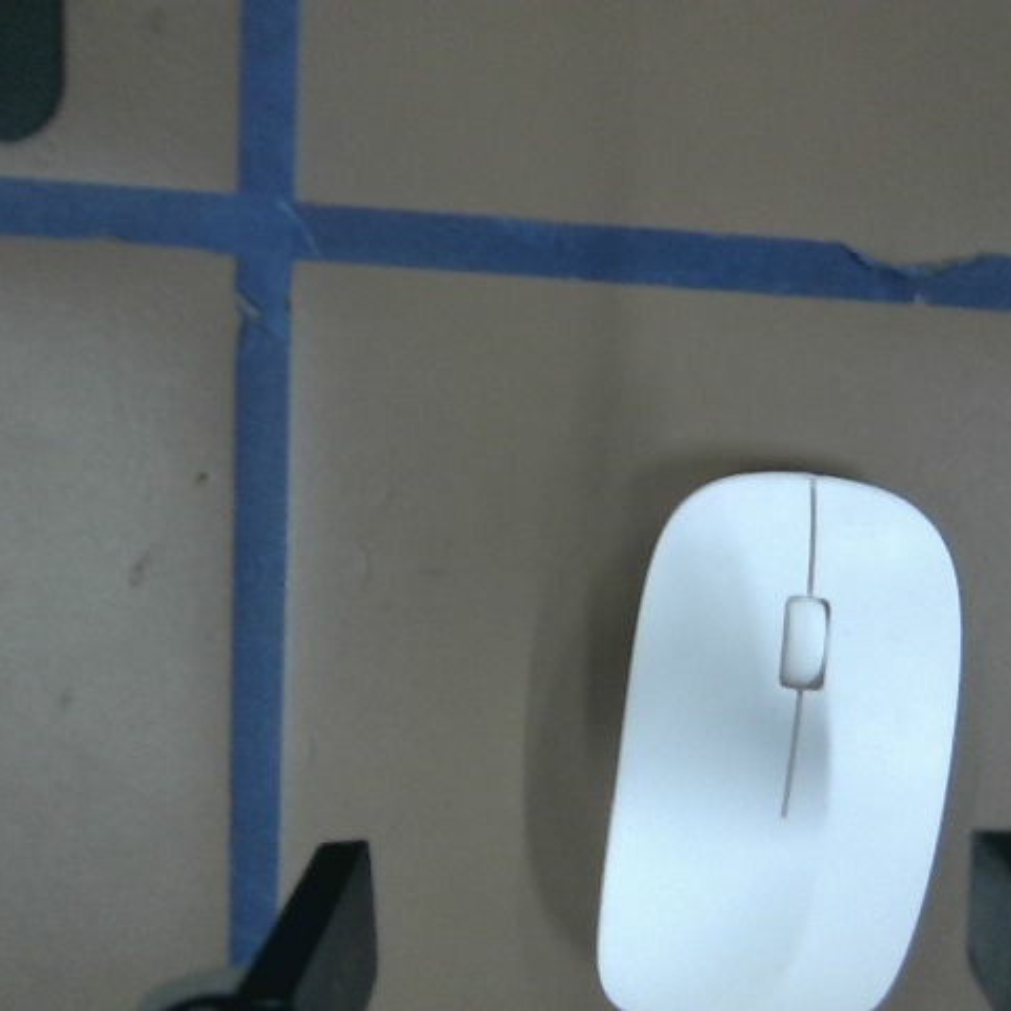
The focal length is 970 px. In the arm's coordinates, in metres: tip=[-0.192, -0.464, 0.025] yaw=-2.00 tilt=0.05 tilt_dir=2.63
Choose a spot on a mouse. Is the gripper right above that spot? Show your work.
Mouse: at (790, 738)
Where the gripper would land: (659, 814)
Offset right in the image ~ 0.024 m
Offset up in the image ~ 0.014 m
Image right, in the arm's axes = (cos(yaw), sin(yaw)) = (cos(-2.00), sin(-2.00)) = (-0.416, -0.909)
Image up, in the arm's axes = (-sin(yaw), cos(yaw)) = (0.909, -0.416)
Move = offset right * image right + offset up * image up = 0.024 * (-0.416, -0.909) + 0.014 * (0.909, -0.416) = (0.003, -0.028) m
Goal = tip + move = (-0.192, -0.464) + (0.003, -0.028) = (-0.189, -0.492) m
Distance to move = sqrt(0.003**2 + (-0.028)**2) = 0.028 m
Lined up (within 0.02 m)? 0.028 >= 0.02, so no
